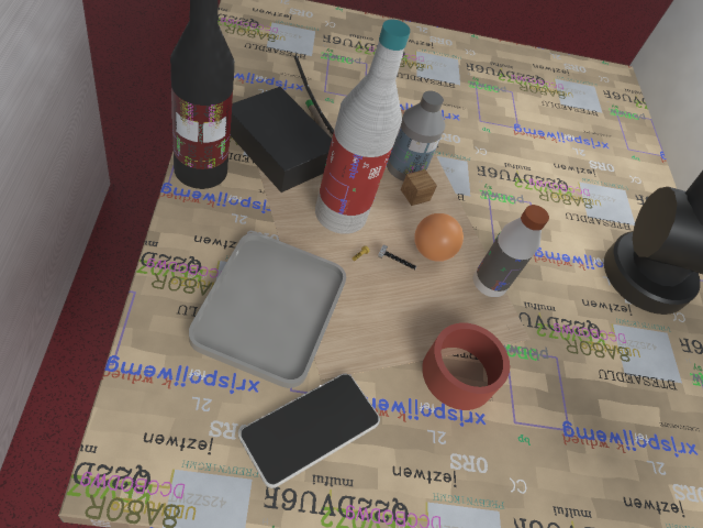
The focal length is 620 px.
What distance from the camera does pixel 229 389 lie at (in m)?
0.701

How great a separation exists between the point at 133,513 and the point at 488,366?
44.0cm

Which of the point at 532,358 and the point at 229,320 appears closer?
the point at 229,320

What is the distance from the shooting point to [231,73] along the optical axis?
736mm

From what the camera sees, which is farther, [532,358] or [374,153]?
[532,358]

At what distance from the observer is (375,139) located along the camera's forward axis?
0.728 metres

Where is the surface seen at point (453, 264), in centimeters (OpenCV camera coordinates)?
(14.2, 0.1, 87.8)

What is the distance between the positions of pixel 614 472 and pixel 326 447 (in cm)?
34.5

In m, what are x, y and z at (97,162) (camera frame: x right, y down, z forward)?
(-0.623, -0.249, 1.492)

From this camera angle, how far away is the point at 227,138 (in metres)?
0.822

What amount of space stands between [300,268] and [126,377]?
25.6cm

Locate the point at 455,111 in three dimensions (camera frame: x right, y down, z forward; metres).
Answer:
(0.178, -0.263, 1.081)

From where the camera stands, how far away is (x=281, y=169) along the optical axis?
85.8 centimetres

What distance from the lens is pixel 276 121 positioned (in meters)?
0.907

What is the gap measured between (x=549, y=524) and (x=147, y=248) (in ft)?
1.891

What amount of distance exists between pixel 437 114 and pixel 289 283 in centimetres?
31.8

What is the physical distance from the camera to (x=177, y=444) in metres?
0.653

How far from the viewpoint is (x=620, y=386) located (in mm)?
817

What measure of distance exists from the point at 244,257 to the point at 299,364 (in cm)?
16.6

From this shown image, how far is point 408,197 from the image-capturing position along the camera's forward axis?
929 mm
